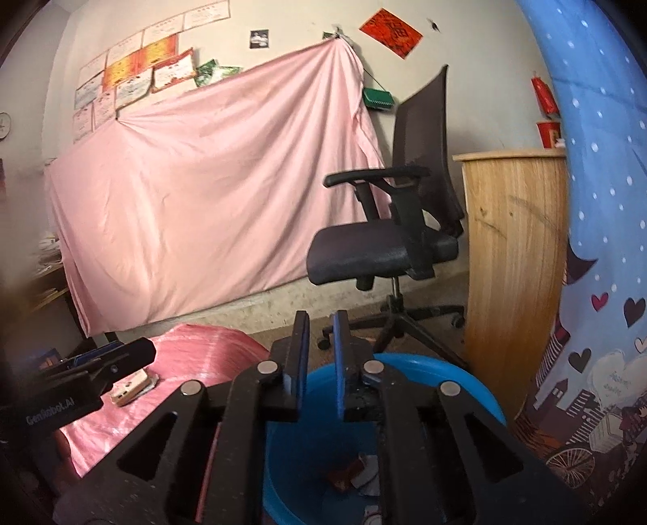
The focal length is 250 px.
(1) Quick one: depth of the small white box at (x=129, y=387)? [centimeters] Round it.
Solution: 24 centimeters
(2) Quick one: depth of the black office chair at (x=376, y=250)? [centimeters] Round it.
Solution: 62 centimeters
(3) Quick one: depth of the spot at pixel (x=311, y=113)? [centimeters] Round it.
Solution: 104 centimeters
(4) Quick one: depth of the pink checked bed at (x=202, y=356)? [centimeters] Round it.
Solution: 31 centimeters
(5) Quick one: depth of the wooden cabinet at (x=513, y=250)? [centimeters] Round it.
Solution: 42 centimeters
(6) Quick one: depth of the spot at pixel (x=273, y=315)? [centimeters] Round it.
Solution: 130 centimeters
